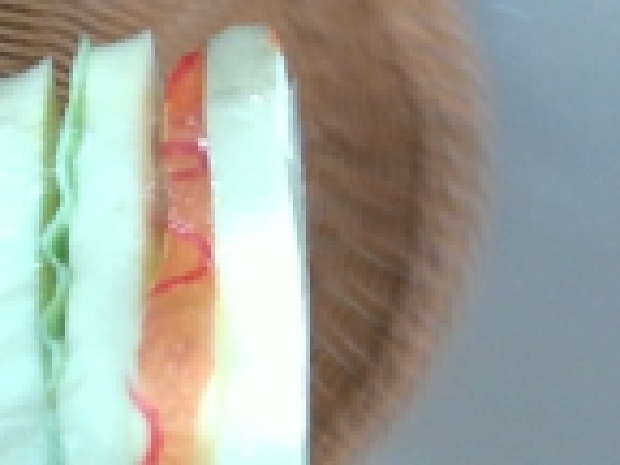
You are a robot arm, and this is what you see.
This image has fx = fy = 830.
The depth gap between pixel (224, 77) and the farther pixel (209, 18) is 13.5 centimetres.
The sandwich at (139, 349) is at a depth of 10.8 centimetres.
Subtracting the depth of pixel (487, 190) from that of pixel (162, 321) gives -19.9 centimetres.
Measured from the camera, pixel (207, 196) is 11.4 centimetres away.
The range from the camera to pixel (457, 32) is 22.4 centimetres.
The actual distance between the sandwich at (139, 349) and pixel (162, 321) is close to 0.5 centimetres.
